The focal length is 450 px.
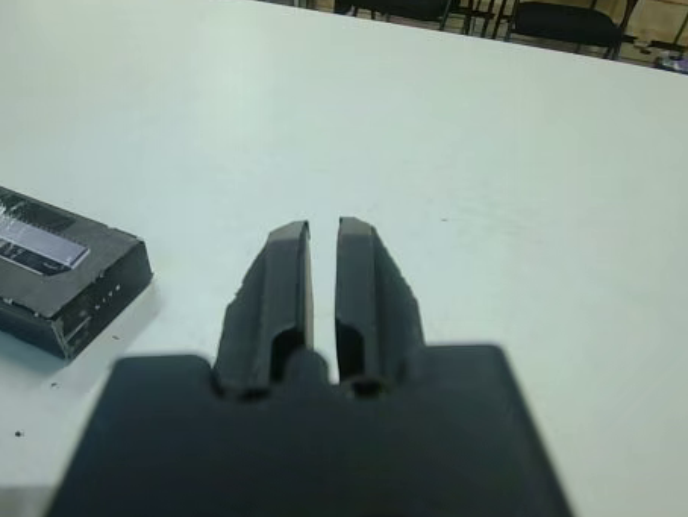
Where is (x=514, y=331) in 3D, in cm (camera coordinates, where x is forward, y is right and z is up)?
(21.3, 7.9, -3.4)

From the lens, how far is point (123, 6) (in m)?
0.644

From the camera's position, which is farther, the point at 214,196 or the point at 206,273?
the point at 214,196

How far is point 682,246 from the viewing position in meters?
0.279

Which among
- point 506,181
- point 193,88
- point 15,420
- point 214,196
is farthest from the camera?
point 193,88

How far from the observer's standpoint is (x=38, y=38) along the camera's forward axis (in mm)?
504

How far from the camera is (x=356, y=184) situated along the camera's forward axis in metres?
0.304

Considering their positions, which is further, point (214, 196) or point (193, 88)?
point (193, 88)

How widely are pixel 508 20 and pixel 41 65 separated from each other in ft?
8.113

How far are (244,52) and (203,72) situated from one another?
8.5cm

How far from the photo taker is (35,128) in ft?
1.080

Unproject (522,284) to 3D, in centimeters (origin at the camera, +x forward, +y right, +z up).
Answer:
(23.9, 9.2, -1.3)

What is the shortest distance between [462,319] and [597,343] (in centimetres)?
6.1

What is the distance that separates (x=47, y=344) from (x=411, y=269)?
0.561 feet

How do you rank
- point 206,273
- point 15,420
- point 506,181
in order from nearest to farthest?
point 15,420 → point 206,273 → point 506,181

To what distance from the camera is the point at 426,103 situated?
43.2 cm

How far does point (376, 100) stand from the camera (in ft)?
1.409

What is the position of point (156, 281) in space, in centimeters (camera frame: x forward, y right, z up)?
(21.8, -9.2, -1.1)

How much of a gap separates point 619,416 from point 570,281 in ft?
0.264

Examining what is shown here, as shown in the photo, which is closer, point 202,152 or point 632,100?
point 202,152

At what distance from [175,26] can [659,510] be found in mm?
667

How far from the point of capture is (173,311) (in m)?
0.203

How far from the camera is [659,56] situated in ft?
7.649
